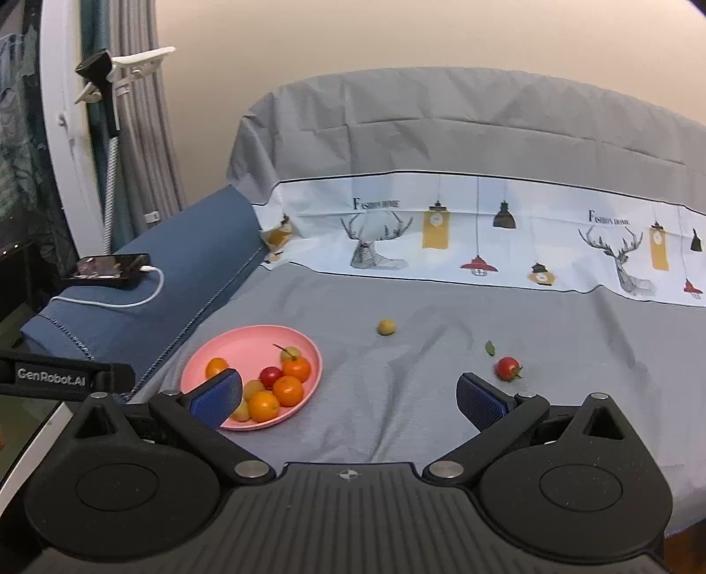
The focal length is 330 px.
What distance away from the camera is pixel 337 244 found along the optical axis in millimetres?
774

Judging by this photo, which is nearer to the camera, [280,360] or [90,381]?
[90,381]

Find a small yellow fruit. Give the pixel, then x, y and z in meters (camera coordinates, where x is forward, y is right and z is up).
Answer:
(386, 327), at (0.511, 0.056, -0.048)

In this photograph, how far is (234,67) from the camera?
0.821 meters

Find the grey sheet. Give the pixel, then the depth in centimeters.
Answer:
(397,420), 36.8 centimeters

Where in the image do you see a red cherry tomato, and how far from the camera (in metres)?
(508, 368), 0.397 metres

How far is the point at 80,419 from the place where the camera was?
63mm

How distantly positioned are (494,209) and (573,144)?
278 millimetres

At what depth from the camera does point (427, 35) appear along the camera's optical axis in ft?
2.208

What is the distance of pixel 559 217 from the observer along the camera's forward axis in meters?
0.672

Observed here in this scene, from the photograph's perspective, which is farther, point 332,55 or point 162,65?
point 162,65

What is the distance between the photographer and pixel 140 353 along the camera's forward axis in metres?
0.389

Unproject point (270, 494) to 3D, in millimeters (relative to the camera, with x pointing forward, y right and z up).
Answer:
(49, -14, -35)

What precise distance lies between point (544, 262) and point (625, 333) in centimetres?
26.0

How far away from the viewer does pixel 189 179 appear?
3.514ft

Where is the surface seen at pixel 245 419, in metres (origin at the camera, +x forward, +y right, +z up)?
(0.368, -0.128, -0.149)

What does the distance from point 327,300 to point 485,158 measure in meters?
0.482

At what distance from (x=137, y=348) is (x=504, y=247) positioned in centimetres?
72.8

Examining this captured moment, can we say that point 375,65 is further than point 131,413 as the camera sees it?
Yes

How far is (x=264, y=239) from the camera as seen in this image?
76.3 centimetres
